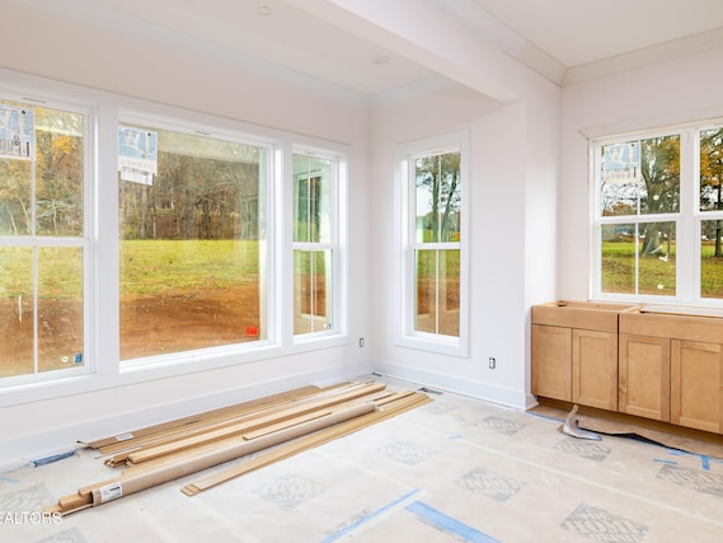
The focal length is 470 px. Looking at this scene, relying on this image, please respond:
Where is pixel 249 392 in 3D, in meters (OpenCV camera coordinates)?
(-0.96, 1.04, 4.04)

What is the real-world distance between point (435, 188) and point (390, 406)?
2.15m

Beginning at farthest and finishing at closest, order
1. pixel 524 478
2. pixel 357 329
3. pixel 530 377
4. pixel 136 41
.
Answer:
pixel 357 329 → pixel 530 377 → pixel 136 41 → pixel 524 478

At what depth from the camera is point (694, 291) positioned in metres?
3.82

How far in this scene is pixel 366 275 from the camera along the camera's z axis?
16.8 ft

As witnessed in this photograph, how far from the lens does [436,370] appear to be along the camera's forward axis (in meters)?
4.58

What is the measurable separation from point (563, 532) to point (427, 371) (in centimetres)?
243

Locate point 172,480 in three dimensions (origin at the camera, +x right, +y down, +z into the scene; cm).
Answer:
(-109, 119, 268)

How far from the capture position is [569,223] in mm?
4387

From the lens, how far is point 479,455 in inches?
121

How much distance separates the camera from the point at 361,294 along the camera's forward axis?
509 cm

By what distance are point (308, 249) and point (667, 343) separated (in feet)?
10.1

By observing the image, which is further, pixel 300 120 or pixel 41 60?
pixel 300 120

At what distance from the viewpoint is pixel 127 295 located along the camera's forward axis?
3499 millimetres

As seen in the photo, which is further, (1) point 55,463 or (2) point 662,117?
(2) point 662,117

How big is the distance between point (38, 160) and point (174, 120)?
96cm

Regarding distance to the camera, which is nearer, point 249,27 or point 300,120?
point 249,27

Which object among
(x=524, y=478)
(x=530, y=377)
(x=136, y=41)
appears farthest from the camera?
(x=530, y=377)

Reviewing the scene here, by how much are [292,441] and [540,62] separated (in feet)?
11.8

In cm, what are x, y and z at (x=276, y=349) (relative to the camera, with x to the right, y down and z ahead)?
(-78, 70, 428)

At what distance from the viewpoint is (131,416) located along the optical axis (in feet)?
11.0

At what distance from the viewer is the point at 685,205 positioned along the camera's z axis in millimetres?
3842

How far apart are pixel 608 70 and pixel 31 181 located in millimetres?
4504
